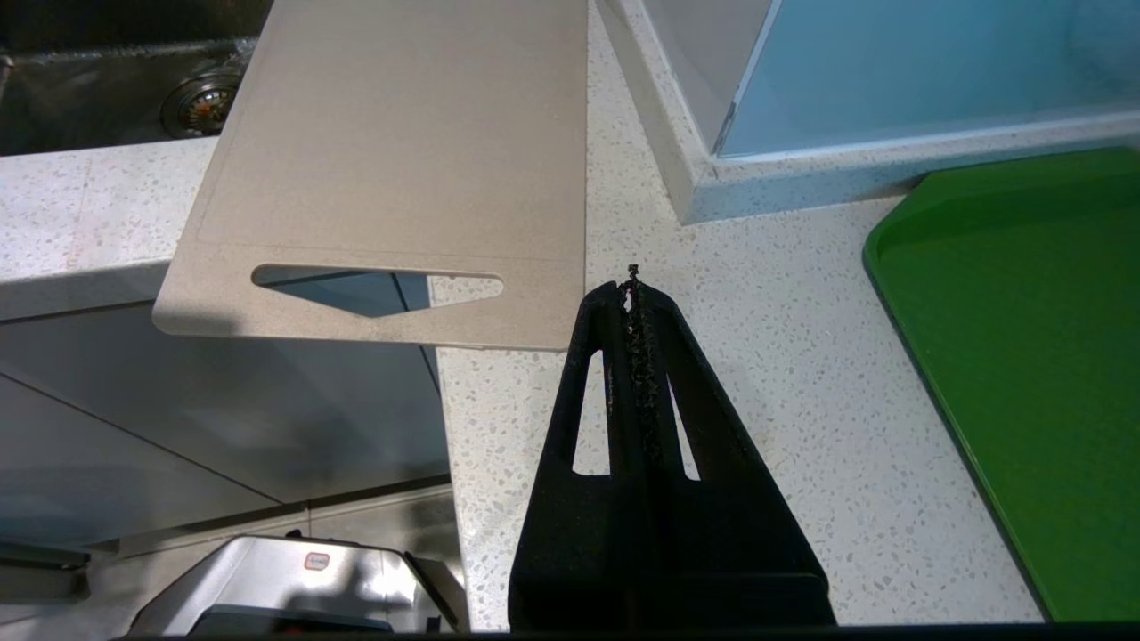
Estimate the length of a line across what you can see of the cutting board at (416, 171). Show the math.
Real size ≈ 25.6 cm
Edges: (208, 168), (584, 175)
Size in the image = sqrt((584 - 208)^2 + (175 - 168)^2) = 376 px
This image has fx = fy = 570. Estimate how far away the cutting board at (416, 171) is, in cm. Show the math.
Distance = focal length * real size / size in the image = 570 * 25.6 / 376 = 38.8 cm
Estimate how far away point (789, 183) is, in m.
0.400
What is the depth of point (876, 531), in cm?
32.2
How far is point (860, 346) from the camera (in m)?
0.385
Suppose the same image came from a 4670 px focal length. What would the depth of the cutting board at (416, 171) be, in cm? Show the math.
Distance = focal length * real size / size in the image = 4670 * 25.6 / 376 = 318.0 cm
